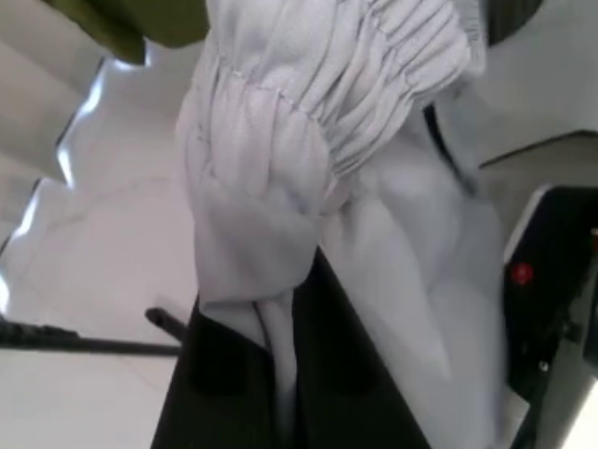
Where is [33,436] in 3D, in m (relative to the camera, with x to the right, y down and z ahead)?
(-0.682, 0.550, 1.242)

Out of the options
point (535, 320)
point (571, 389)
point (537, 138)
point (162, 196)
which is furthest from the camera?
point (162, 196)

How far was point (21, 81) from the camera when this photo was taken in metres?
1.270

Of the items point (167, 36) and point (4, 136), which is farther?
point (4, 136)

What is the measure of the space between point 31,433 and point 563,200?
127.8 centimetres

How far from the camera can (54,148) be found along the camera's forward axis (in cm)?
143.0

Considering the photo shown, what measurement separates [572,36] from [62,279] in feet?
4.267

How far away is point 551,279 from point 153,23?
67.8 cm

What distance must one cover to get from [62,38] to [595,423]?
1425 millimetres

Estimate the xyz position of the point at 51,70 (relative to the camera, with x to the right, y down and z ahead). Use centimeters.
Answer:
(-65.6, -41.1, 132.5)

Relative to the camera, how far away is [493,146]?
1.117 m

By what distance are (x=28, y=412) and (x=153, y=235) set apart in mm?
574

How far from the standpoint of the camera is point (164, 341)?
120.1 cm

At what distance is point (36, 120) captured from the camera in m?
1.362

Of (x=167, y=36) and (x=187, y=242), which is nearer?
(x=167, y=36)

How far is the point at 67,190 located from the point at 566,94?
1218 mm

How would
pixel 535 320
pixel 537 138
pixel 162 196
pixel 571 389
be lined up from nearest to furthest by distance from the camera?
pixel 571 389
pixel 535 320
pixel 537 138
pixel 162 196

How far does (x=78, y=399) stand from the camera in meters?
1.234

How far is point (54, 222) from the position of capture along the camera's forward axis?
141.0 centimetres

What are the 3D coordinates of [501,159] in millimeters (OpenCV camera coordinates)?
(301, -97, 854)

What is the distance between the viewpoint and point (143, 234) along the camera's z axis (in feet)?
4.303

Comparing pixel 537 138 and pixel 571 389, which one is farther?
pixel 537 138

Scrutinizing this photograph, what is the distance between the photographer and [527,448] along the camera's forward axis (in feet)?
0.913
